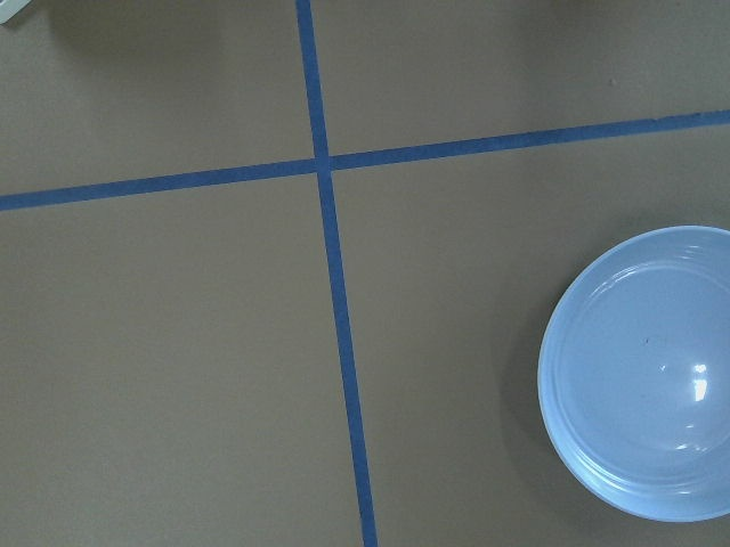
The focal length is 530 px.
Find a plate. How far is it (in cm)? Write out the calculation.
Location: (634, 367)
Edge pixels: (634, 238), (634, 513)
Size in pixels = 513 - 238 = 275 px
Real size ~ 18.4 cm
Depth = focal length * real size / size in pixels = 530 * 18.4 / 275 = 35.5 cm
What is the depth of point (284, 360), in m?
0.370
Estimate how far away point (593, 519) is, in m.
0.385
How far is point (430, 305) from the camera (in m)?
0.371
